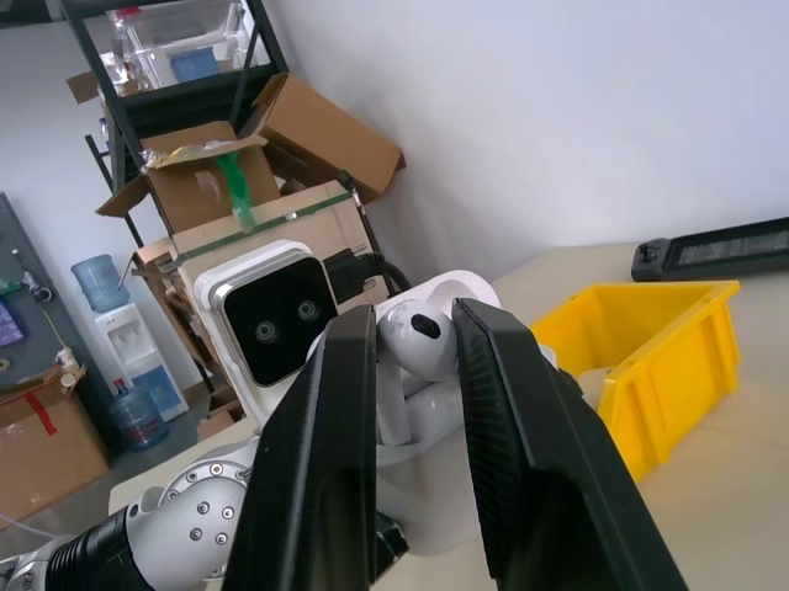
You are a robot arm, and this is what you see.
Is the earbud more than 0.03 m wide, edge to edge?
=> no
